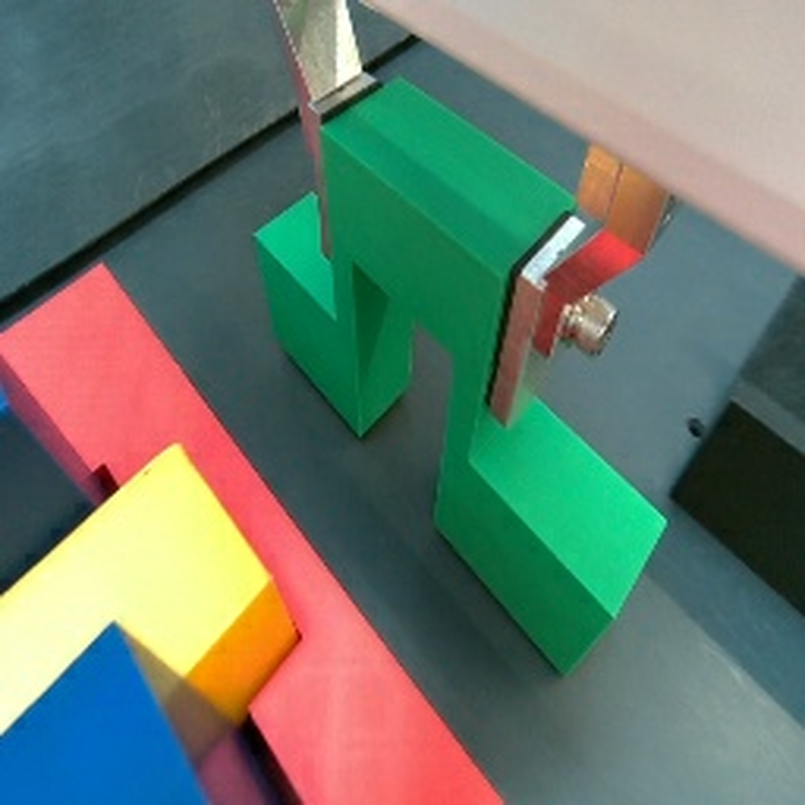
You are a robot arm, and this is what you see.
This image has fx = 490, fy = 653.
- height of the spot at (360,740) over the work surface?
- 5.4 centimeters.
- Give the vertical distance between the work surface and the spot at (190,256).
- 0.0 centimeters.
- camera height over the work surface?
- 17.5 centimeters.
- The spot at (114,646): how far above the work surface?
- 10.9 centimeters.
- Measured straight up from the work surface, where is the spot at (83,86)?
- 4.8 centimeters.
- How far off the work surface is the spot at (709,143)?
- 14.2 centimeters.
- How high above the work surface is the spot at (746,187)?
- 14.0 centimeters.
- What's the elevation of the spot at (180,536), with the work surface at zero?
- 8.1 centimeters.
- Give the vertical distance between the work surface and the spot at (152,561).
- 8.1 centimeters.
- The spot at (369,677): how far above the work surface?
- 5.4 centimeters.
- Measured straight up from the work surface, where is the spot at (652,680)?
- 0.0 centimeters.
